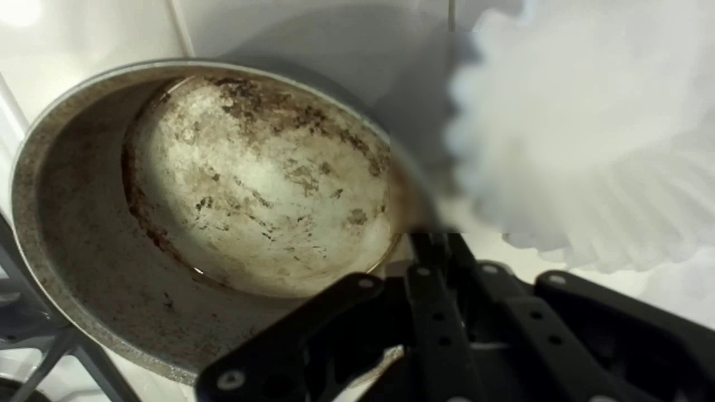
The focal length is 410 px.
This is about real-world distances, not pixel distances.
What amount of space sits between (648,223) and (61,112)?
26.9cm

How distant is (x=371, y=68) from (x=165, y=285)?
14.8 cm

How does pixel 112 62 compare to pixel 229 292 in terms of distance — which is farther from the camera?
pixel 229 292

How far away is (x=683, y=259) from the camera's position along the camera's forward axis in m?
0.23

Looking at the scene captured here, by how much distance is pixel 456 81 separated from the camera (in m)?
0.18

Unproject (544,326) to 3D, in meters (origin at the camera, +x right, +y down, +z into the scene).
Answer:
(0.042, 0.028, 0.094)

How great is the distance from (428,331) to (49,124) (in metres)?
0.13

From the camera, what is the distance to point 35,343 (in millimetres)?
264

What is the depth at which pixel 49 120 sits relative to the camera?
5.17 inches

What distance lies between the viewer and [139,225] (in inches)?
7.95

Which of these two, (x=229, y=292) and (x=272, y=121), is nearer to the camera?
(x=272, y=121)

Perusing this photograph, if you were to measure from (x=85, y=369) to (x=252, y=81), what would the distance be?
0.25 m

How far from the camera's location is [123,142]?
0.18 metres

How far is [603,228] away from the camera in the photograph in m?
0.22

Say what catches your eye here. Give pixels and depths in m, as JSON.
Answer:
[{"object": "dark grate", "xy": [55, 330], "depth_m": 0.261}, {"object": "pot", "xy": [252, 184], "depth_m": 0.195}]

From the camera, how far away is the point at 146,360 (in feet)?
0.62

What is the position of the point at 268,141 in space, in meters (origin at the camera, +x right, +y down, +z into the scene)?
(-0.040, -0.027, 0.182)

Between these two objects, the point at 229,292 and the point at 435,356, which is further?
the point at 229,292
